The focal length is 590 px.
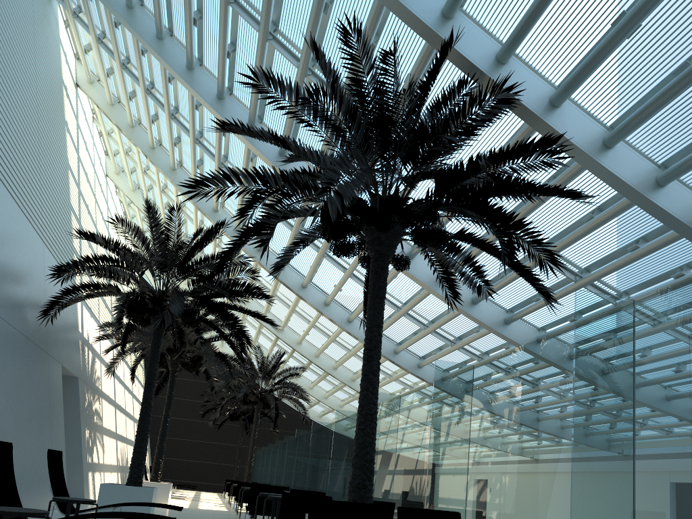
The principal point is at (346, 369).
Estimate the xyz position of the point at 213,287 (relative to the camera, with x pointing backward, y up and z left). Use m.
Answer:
(-11.97, 1.66, 2.69)

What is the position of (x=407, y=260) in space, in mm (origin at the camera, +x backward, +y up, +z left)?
(-8469, 1561, -879)

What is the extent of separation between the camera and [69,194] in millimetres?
16547

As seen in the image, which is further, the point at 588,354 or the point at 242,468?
the point at 242,468

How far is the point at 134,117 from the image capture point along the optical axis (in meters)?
19.6

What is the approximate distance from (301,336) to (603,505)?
2082 centimetres

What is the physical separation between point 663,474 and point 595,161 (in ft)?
18.9

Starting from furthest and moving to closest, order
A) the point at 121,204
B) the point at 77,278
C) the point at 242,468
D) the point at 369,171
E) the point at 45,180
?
the point at 242,468 → the point at 121,204 → the point at 77,278 → the point at 45,180 → the point at 369,171

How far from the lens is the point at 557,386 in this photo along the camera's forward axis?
214 inches

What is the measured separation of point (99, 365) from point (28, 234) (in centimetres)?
798

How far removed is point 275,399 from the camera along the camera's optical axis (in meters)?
26.0

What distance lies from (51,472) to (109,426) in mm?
12301

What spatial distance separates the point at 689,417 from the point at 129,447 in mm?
24667

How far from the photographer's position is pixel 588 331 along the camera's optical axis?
442 centimetres

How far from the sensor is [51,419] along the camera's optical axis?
1245 centimetres

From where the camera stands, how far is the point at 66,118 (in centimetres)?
1697

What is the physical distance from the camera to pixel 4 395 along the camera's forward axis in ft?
31.4

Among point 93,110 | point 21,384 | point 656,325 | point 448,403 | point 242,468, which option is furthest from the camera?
point 242,468

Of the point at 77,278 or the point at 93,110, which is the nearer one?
the point at 77,278

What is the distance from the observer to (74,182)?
17.4 meters

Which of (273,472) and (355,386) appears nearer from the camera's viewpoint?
(273,472)

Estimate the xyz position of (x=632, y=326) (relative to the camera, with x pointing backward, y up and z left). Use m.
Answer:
(-4.52, 0.33, -2.20)

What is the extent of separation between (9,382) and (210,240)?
5436 mm
